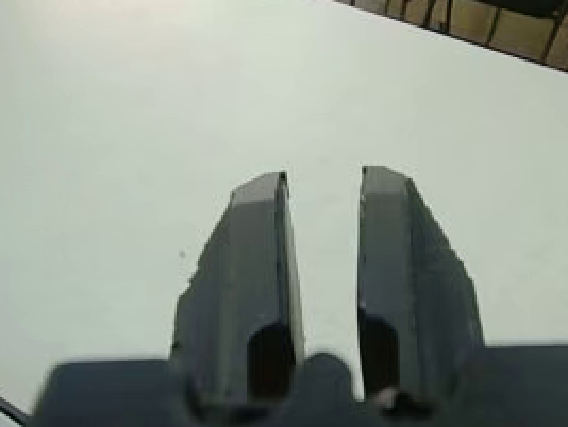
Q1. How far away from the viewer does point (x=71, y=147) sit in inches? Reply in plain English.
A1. From the lens, point (x=71, y=147) is about 14.9 inches away.

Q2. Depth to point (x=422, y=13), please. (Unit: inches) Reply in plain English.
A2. Measured from the camera, point (x=422, y=13) is 105.9 inches away.

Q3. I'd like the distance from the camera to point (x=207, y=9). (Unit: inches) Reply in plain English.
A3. Relative to the camera, point (x=207, y=9) sits at a depth of 24.3 inches.

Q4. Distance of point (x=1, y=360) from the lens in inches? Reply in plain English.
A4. The range from the camera to point (x=1, y=360) is 9.6 inches.

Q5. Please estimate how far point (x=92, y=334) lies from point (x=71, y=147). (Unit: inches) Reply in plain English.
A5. The 3D distance between point (x=92, y=334) and point (x=71, y=147) comes to 6.1 inches.

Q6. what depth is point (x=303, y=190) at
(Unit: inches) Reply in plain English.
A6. Looking through the camera, point (x=303, y=190) is about 14.2 inches away.

